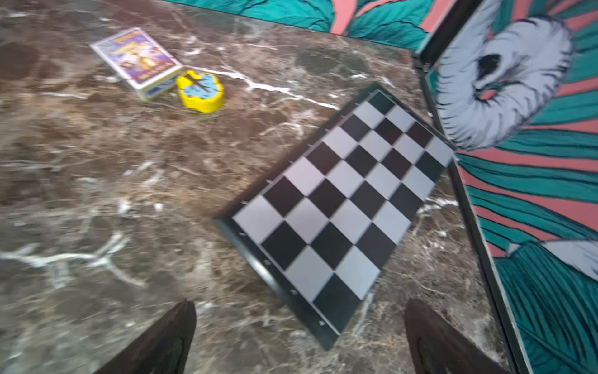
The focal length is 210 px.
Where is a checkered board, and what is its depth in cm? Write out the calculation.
Pixel: (340, 210)
Opposite edges: (298, 146), (391, 251)
Apparent size = √((391 - 298)² + (251 - 146)²) = 140 px
Actual size ≈ 14.0 cm
Distance = focal length × actual size / apparent size = 210 × 14.0 / 140 = 21.0 cm
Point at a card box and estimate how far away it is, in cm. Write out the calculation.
Pixel: (138, 59)
Opposite edges: (115, 34), (168, 89)
Apparent size = √((168 - 115)² + (89 - 34)²) = 76 px
Actual size ≈ 9.3 cm
Distance = focal length × actual size / apparent size = 210 × 9.3 / 76 = 25.7 cm
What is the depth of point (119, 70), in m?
0.242
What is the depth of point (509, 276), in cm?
28.7
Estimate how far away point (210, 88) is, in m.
0.261
